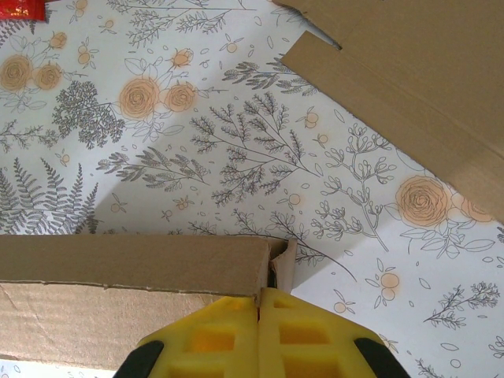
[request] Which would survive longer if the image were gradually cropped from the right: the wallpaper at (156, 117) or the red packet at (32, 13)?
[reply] The red packet
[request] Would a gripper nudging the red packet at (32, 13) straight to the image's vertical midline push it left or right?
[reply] Right
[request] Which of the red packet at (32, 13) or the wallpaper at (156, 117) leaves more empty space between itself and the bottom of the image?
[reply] The red packet
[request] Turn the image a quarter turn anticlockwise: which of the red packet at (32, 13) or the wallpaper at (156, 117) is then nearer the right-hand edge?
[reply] The wallpaper
